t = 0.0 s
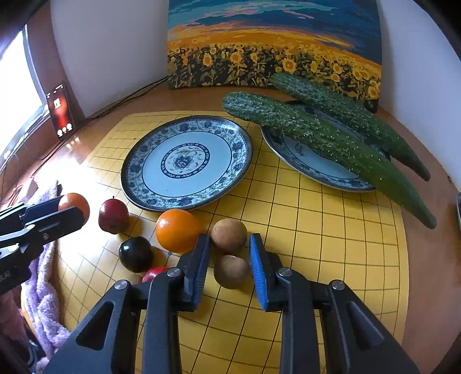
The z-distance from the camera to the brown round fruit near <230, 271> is 10.5 cm.
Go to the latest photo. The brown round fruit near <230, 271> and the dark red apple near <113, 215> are 10.9 cm apart.
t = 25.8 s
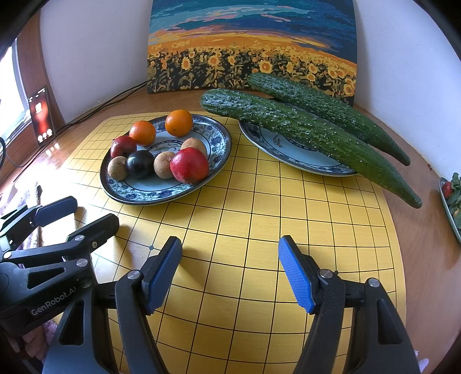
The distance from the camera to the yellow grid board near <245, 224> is 13.6 cm.
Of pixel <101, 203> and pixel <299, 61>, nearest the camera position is pixel <101, 203>.
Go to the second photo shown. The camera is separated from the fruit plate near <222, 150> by 17.7 cm.
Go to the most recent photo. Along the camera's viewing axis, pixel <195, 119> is 21.5 cm out.
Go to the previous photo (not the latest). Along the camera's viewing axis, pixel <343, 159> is 13.3 cm out.
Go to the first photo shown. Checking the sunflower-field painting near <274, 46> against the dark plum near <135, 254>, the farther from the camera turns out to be the sunflower-field painting.
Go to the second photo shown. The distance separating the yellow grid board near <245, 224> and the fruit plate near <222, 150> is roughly 8.2 cm.
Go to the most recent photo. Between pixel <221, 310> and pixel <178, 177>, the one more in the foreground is pixel <221, 310>.
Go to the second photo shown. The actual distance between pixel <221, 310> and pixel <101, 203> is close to 15.1 cm.
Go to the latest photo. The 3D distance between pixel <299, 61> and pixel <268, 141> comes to 26.1 cm.
